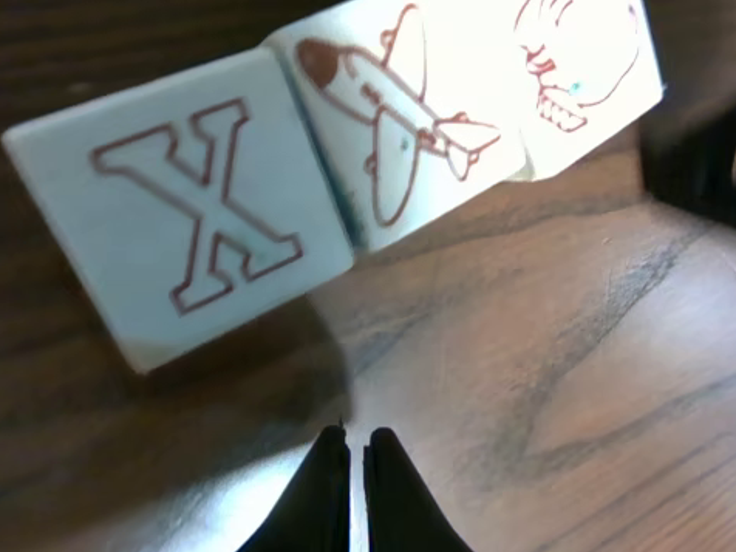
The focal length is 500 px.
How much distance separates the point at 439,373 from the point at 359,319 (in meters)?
0.02

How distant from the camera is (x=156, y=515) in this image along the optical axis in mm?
90

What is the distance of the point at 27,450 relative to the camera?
0.259 ft

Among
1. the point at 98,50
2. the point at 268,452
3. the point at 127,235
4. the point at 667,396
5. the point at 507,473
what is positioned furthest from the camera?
the point at 667,396

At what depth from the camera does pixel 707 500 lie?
0.543 ft

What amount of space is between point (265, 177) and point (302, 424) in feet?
0.19

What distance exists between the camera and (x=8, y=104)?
7.1 cm

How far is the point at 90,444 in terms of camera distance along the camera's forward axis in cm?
8.3

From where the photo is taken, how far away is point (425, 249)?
105mm

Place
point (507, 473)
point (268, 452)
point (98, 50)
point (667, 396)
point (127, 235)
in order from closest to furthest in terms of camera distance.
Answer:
point (127, 235), point (98, 50), point (268, 452), point (507, 473), point (667, 396)

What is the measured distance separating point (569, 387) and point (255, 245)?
0.10 m

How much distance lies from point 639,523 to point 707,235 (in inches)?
3.46

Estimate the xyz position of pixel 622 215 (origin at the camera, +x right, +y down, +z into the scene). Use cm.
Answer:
(6.4, -1.5, 12.8)

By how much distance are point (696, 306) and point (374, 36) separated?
0.13 meters

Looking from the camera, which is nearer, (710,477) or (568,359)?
(568,359)

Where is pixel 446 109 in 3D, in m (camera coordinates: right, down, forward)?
(0.010, -0.023, 0.068)

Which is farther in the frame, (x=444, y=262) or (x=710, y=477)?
(x=710, y=477)

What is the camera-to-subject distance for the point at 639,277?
0.13 metres

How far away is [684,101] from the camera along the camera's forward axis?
0.13 m

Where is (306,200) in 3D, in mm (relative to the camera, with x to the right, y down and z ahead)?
(-7, -9, 61)

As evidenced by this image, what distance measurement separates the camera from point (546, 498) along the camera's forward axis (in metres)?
0.13

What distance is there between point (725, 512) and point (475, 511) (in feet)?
0.36

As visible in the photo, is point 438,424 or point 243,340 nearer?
point 243,340
